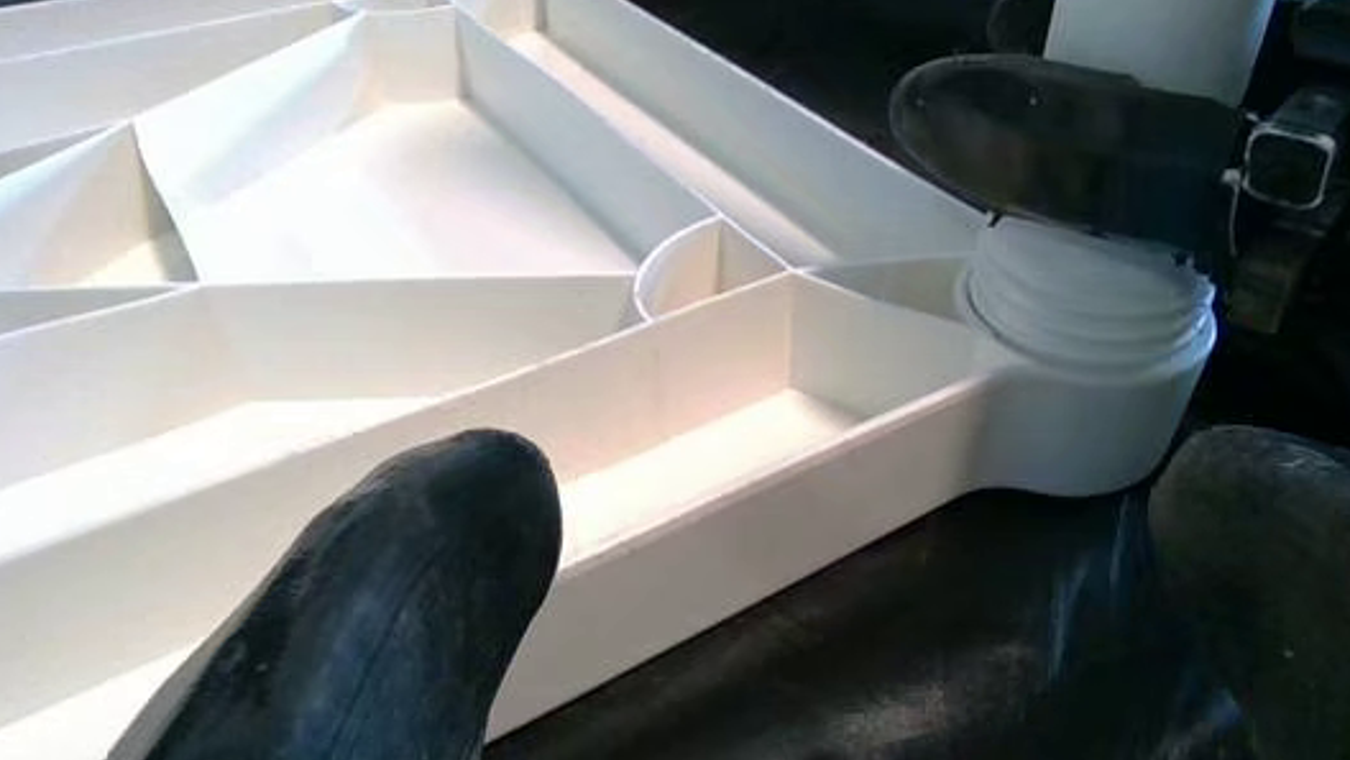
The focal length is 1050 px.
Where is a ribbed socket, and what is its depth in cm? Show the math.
Position in the image: (1082, 344)
Edges: (963, 278), (1213, 332)
Size in pixels = sqrt((1213 - 963)^2 + (332 - 278)^2) = 256 px
Actual size ≈ 4.7 cm
Depth = focal length * actual size / size in pixels = 1050 * 4.7 / 256 = 19.3 cm
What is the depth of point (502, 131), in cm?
30.1
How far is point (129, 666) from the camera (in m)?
0.158
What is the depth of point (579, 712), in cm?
16.2
